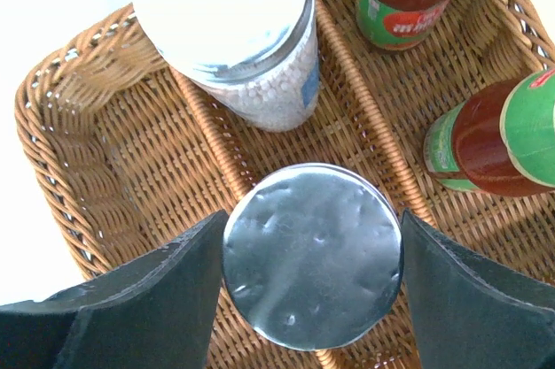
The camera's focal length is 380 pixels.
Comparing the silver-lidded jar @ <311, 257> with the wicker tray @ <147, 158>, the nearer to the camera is the silver-lidded jar.
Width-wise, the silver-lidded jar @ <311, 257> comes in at 5 cm.
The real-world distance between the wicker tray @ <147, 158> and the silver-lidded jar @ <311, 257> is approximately 20 cm.
